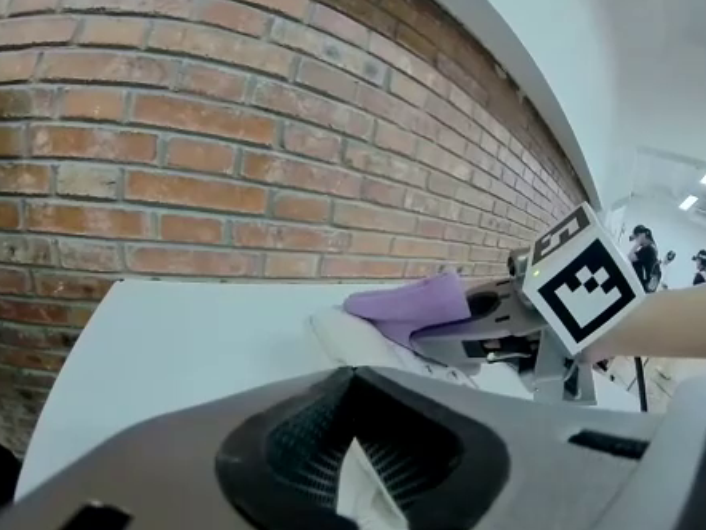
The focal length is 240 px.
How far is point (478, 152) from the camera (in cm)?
64.3
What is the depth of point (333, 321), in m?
0.232
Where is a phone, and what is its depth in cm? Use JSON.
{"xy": [344, 334], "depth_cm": 21.7}
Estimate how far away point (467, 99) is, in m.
0.555
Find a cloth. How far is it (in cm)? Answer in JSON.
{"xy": [411, 305], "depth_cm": 22.4}
